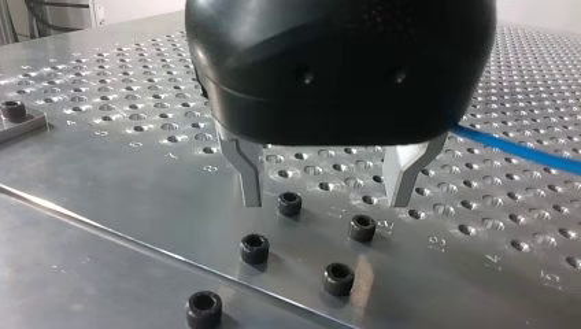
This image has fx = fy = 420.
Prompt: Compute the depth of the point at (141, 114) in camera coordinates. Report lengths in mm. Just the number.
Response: 226

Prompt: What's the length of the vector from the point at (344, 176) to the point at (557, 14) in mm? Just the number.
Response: 1100

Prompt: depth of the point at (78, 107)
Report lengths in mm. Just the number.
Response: 225

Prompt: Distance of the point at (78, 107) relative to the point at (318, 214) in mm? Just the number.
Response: 149

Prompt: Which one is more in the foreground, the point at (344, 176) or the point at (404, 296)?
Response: point at (404, 296)

